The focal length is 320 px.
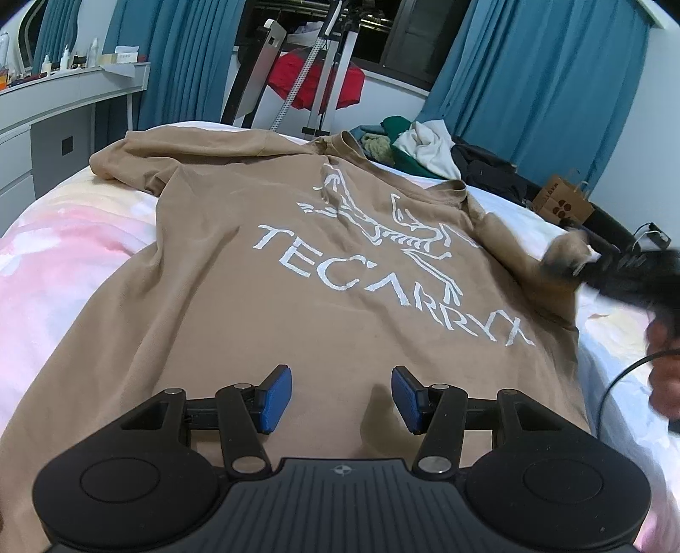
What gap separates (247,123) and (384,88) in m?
0.76

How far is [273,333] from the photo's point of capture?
0.19 metres

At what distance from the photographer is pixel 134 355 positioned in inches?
5.31

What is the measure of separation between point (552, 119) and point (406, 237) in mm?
1777

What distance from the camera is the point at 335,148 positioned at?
439 mm

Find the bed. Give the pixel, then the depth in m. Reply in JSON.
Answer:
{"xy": [85, 255], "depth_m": 0.188}

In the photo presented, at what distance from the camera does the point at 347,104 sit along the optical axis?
1.17 m

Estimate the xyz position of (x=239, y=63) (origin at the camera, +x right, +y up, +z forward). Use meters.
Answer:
(-0.543, 1.221, 1.265)

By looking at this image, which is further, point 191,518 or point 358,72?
point 358,72

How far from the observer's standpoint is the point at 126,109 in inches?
47.03

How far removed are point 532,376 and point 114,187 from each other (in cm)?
45.1

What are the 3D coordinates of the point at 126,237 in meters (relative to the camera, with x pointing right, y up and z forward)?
(-0.174, 0.049, 0.210)

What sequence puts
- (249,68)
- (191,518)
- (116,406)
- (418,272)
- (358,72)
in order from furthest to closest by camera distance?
1. (358,72)
2. (249,68)
3. (418,272)
4. (116,406)
5. (191,518)

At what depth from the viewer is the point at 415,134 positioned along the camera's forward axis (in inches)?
45.64

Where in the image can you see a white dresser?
[51, 111]

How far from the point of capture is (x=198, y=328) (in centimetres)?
17.1

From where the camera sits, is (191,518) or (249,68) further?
(249,68)

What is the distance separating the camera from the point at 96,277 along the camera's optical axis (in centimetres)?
17.7

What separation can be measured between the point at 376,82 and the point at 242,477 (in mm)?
1739
